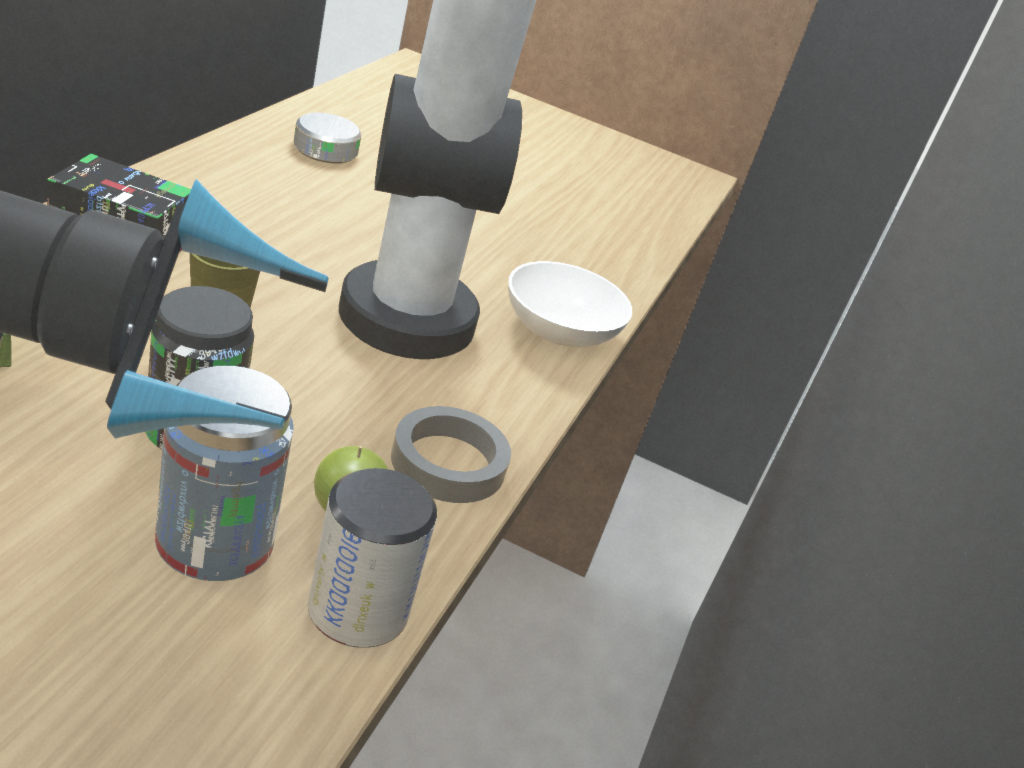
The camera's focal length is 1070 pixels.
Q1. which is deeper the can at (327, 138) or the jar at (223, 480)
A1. can

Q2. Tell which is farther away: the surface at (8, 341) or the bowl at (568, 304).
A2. bowl at (568, 304)

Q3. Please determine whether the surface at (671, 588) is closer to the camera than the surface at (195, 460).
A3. nope

